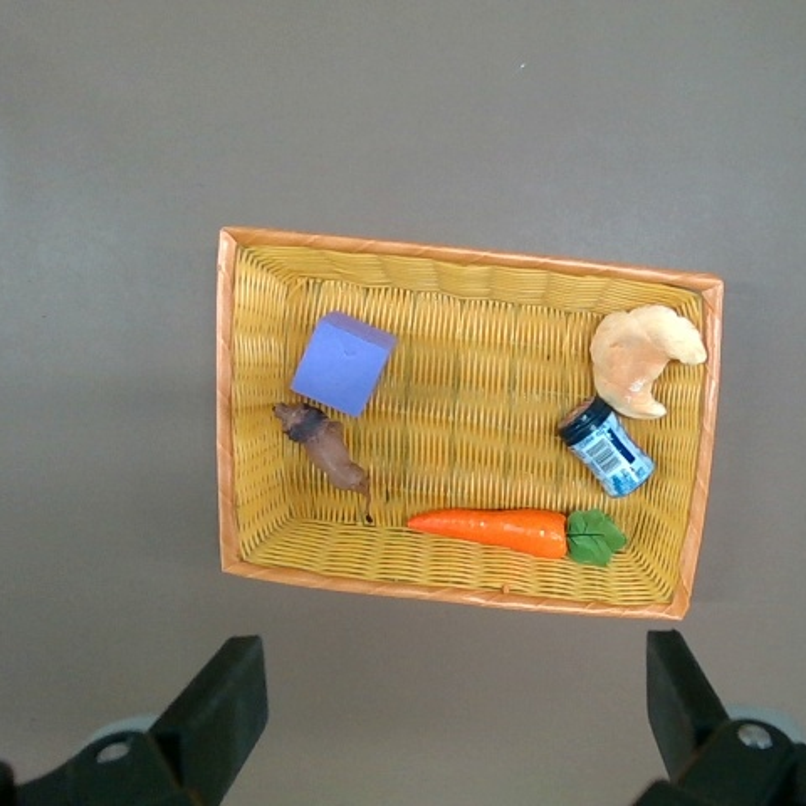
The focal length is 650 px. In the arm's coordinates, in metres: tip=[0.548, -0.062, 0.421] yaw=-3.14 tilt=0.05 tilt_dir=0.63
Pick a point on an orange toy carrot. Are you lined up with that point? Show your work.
Orange toy carrot: pixel (521, 529)
Spot straight below the gripper: (501, 406)
Error right in the image ≈ 0.017 m
Error up in the image ≈ -0.105 m
Image right, in the arm's axes = (cos(yaw), sin(yaw)) = (cos(-3.14), sin(-3.14)) = (-1.000, -0.002)
Image up, in the arm's axes = (-sin(yaw), cos(yaw)) = (0.002, -1.000)
Move = error right · image right + error up · image up = 0.017 · (-1.000, -0.002) + (-0.105) · (0.002, -1.000) = (-0.017, 0.105) m
Target = tip + move = (0.548, -0.062) + (-0.017, 0.105) = (0.531, 0.043) m
Distance to move = √((-0.017)² + 0.105²) = 0.106 m
Lined up (within 0.02 m)? 0.106 ≥ 0.02, so no
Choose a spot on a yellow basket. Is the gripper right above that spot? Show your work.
Yellow basket: pixel (487, 368)
Spot straight below the gripper: (501, 406)
Error right in the image ≈ -0.012 m
Error up in the image ≈ 0.033 m
Image right, in the arm's axes = (cos(yaw), sin(yaw)) = (cos(-3.14), sin(-3.14)) = (-1.000, -0.002)
Image up, in the arm's axes = (-sin(yaw), cos(yaw)) = (0.002, -1.000)
Move = error right · image right + error up · image up = -0.012 · (-1.000, -0.002) + 0.033 · (0.002, -1.000) = (0.012, -0.033) m
Target = tip + move = (0.548, -0.062) + (0.012, -0.033) = (0.560, -0.095) m
Distance to move = √(0.012² + (-0.033)²) = 0.035 m
Lined up (within 0.02 m)? 0.035 ≥ 0.02, so no
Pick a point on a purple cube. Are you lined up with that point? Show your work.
Purple cube: pixel (346, 356)
Spot straight below the gripper: (501, 406)
Error right in the image ≈ -0.119 m
Error up in the image ≈ 0.048 m
Image right, in the arm's axes = (cos(yaw), sin(yaw)) = (cos(-3.14), sin(-3.14)) = (-1.000, -0.002)
Image up, in the arm's axes = (-sin(yaw), cos(yaw)) = (0.002, -1.000)
Move = error right · image right + error up · image up = -0.119 · (-1.000, -0.002) + 0.048 · (0.002, -1.000) = (0.119, -0.048) m
Target = tip + move = (0.548, -0.062) + (0.119, -0.048) = (0.667, -0.110) m
Distance to move = √(0.119² + (-0.048)²) = 0.128 m
Lined up (within 0.02 m)? 0.128 ≥ 0.02, so no
